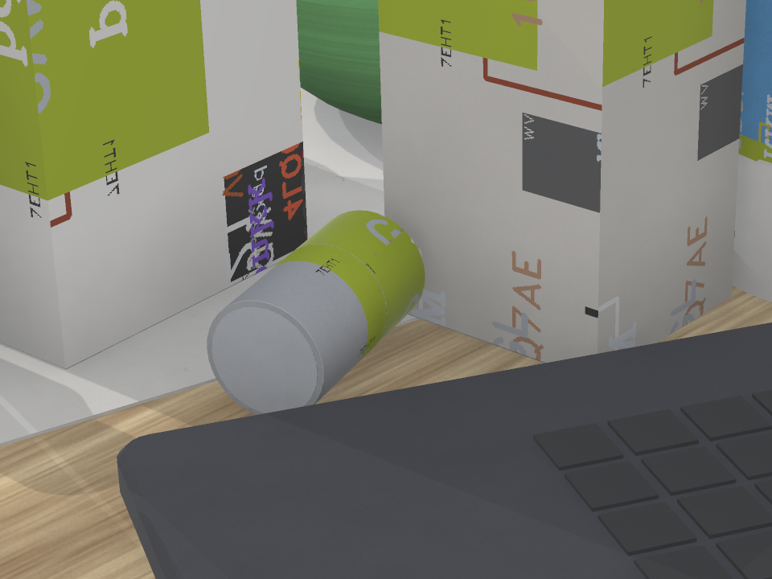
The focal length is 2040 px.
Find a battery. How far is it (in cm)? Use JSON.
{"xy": [316, 313], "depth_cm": 50.3}
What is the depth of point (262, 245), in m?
0.590
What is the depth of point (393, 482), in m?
0.463
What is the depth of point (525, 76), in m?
0.507
